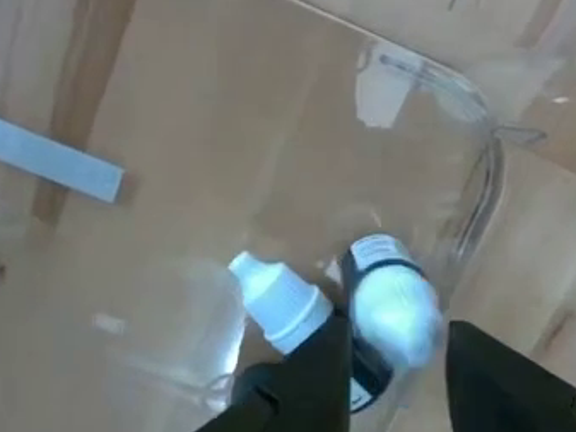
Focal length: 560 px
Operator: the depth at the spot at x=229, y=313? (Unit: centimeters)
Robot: 15.5
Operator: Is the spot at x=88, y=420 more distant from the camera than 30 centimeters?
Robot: no
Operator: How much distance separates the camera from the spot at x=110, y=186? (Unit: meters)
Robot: 0.147
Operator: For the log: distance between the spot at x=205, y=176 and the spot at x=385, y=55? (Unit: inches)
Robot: 2.2
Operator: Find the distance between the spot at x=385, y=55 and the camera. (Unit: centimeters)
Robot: 13.8
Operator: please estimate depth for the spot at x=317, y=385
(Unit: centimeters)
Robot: 7.4
